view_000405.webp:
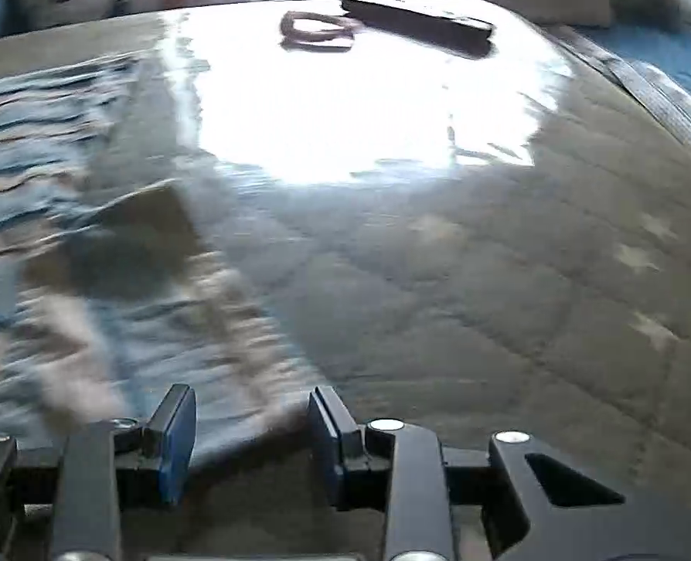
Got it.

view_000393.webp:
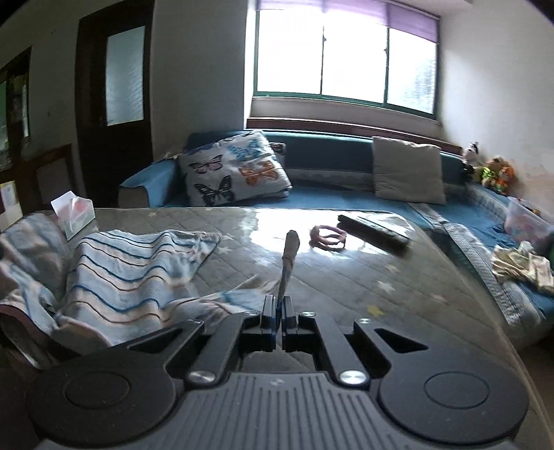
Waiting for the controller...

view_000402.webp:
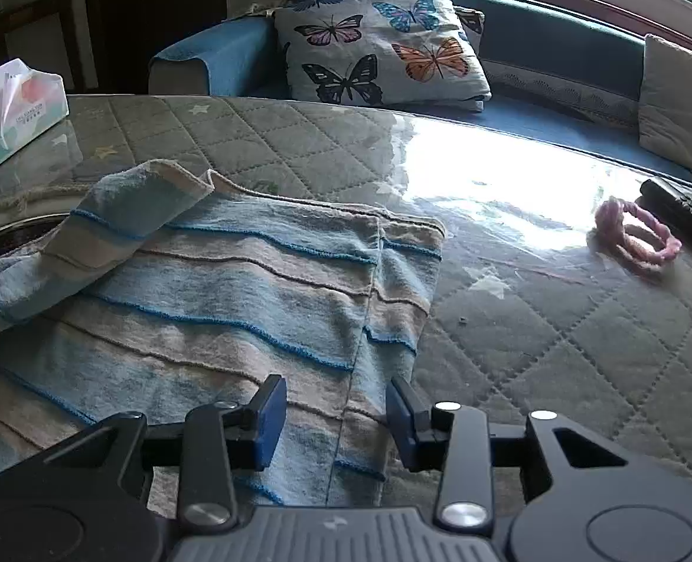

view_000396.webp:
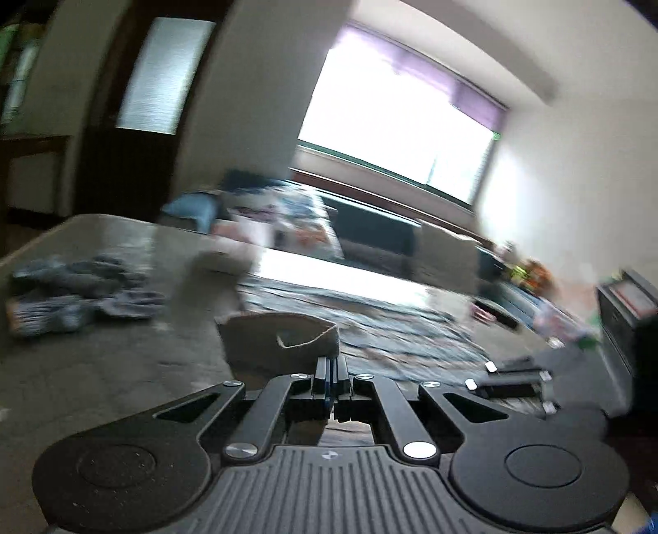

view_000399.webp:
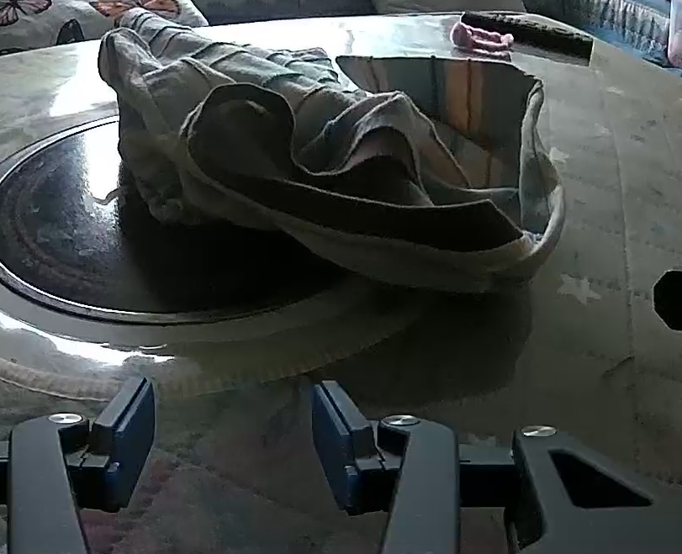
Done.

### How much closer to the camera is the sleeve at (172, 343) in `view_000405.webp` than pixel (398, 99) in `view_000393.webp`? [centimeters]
211.6 centimetres

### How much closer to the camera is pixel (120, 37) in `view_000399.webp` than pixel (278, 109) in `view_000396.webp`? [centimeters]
146.0 centimetres

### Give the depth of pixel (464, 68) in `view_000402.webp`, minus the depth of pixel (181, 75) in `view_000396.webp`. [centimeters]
-52.4 centimetres

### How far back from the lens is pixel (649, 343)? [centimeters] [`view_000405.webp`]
about 22.0 centimetres

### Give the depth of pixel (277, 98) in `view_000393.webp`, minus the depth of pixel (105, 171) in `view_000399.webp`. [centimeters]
192.2 centimetres

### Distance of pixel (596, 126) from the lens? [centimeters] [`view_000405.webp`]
about 37.0 centimetres

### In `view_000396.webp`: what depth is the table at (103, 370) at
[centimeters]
about 21.7 centimetres

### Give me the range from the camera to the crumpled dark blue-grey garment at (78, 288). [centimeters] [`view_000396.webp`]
about 26.3 centimetres

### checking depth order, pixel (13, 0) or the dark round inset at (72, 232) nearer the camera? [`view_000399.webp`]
the dark round inset at (72, 232)

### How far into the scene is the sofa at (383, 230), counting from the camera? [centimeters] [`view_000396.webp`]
about 215.6 centimetres

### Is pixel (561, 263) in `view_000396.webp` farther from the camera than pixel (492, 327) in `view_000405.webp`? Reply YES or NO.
YES

